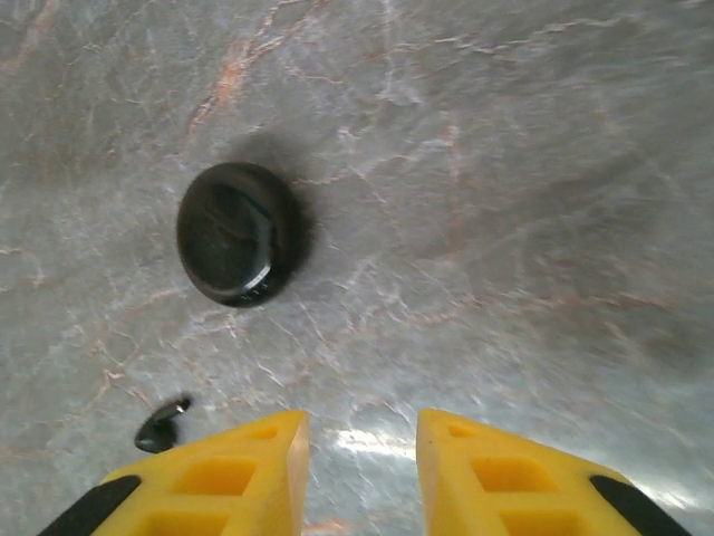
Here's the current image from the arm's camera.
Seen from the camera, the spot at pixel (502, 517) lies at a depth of 2.2 inches.
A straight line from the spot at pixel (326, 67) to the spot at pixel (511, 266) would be 3.3 inches long.
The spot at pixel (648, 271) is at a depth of 4.2 inches.
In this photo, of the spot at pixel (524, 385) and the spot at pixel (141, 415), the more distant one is the spot at pixel (141, 415).
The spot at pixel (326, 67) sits 5.5 inches from the camera.
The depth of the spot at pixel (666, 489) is 4.4 inches.
